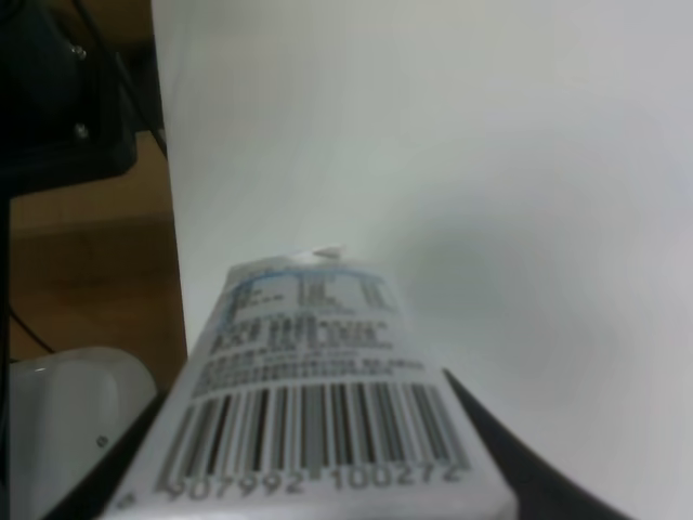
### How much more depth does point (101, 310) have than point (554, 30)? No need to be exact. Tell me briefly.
Just about 820 mm.

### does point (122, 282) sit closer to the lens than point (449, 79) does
no

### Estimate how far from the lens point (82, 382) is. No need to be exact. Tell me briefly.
Depth: 547 mm.

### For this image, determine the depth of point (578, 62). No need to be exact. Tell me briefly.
Approximately 483 mm.

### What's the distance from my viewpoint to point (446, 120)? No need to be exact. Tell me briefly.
469 mm.

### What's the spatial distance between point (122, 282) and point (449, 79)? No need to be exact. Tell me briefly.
About 1023 mm.

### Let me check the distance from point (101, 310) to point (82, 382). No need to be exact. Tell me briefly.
Around 819 mm.

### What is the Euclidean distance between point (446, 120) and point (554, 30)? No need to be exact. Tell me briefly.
It comes to 115 mm.

